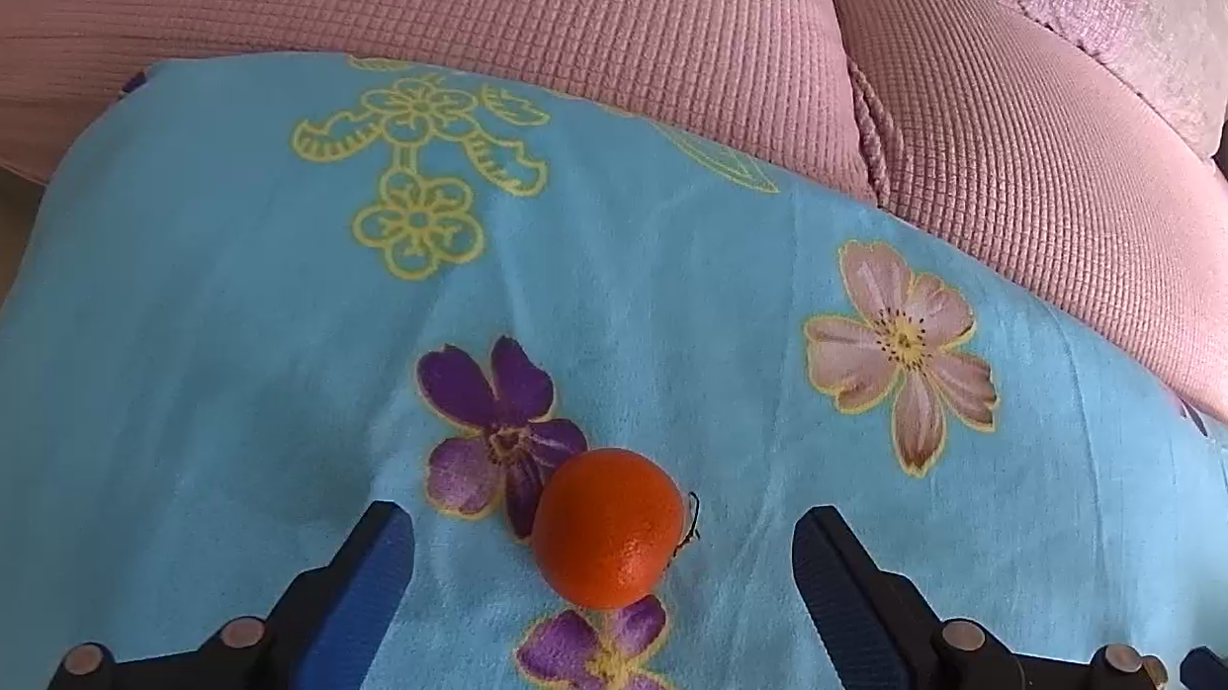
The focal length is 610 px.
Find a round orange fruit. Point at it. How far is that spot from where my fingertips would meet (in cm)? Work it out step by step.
Where the fingertips would meet: pixel (598, 504), depth ≈ 13.1 cm
Round orange fruit: pixel (608, 527), depth ≈ 11.7 cm
Forward = object depth − fingertip depth = 11.7 − 13.1 = -1.4 cm
Right of the fingertips ≈ 0.2 cm
Down from the fingertips ≈ 0.1 cm
Distance = √(forward² + right² + down²) = √((-1.4)² + 0.2² + 0.1²) = 1.4 cm
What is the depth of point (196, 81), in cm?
17.5
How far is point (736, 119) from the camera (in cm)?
25.9
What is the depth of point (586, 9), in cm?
25.2
